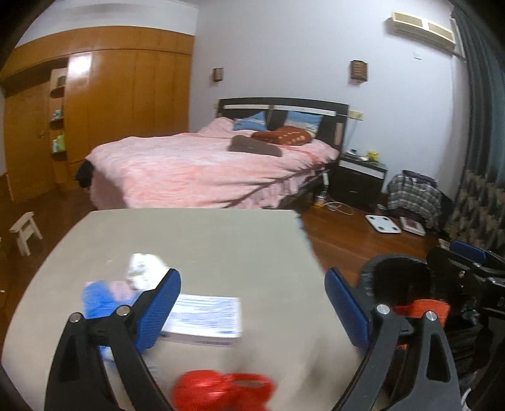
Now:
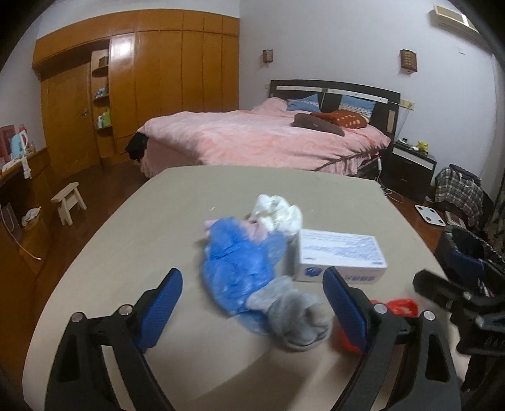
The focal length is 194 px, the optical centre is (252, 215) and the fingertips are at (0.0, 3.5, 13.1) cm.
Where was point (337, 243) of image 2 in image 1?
[188, 308]
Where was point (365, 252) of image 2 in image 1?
[216, 319]
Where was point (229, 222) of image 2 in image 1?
[98, 285]
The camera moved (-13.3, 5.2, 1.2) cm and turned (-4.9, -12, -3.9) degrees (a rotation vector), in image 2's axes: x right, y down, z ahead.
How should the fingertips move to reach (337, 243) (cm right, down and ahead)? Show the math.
In image 1: (188, 308)
Lens distortion: too large to triangulate
Depth ≈ 20.1 cm
Right of the camera ≈ 9.6 cm
Down from the camera ≈ 3.1 cm
From the fingertips = (right, down, depth) - fingertips = (9.6, 3.1, 20.1) - (0.0, 3.5, 13.1) = (9.6, -0.4, 7.0) cm
Between the fingers? no
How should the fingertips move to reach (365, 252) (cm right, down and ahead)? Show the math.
In image 1: (216, 319)
Lens distortion: too large to triangulate
Depth ≈ 18.8 cm
Right of the camera ≈ 12.7 cm
Down from the camera ≈ 4.1 cm
From the fingertips = (right, down, depth) - fingertips = (12.7, 4.1, 18.8) - (0.0, 3.5, 13.1) = (12.7, 0.6, 5.7) cm
Between the fingers? no
